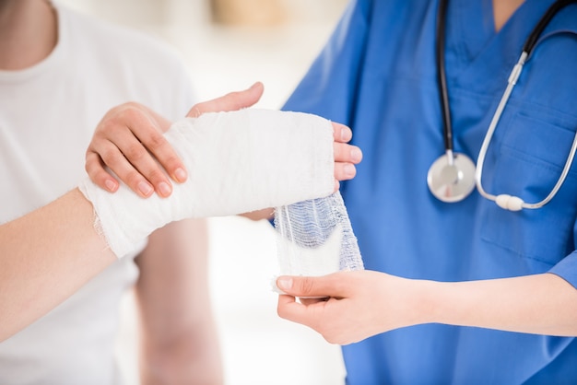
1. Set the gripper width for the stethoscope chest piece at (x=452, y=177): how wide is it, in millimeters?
44 mm
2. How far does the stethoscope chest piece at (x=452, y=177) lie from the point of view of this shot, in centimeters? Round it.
84 cm
